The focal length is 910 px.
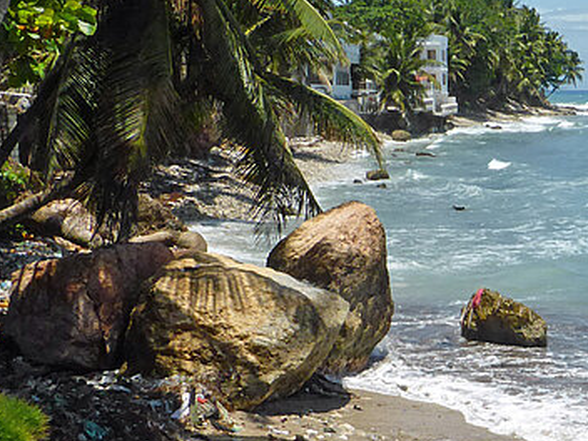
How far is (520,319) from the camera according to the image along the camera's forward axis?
12818 mm

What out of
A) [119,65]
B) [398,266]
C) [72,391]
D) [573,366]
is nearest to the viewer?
[72,391]

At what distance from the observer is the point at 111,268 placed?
9696 mm

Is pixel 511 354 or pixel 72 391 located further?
pixel 511 354

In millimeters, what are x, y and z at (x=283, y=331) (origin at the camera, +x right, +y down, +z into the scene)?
(-89, 1092, 9132)

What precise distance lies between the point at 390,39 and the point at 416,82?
219 inches

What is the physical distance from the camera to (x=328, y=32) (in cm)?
1099

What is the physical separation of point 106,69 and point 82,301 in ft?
8.30

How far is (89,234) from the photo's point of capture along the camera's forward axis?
52.8 ft

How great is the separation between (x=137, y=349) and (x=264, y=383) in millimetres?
1291

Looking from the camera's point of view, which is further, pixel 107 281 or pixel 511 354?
pixel 511 354

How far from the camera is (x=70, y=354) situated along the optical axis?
922cm

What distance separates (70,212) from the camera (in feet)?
52.0

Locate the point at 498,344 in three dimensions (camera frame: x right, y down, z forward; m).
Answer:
(2.93, 1.79, 12.82)

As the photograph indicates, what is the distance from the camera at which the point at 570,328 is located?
1415cm

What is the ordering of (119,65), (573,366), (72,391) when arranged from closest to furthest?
1. (72,391)
2. (119,65)
3. (573,366)

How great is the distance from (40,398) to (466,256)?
13926 mm

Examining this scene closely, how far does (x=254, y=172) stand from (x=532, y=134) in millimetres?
65342

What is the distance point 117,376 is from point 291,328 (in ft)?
5.53

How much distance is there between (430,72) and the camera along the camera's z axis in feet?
244

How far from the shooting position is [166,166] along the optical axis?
104 feet

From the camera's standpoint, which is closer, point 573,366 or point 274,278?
point 274,278

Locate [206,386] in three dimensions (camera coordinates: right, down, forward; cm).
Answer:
(-80, 156, 886)
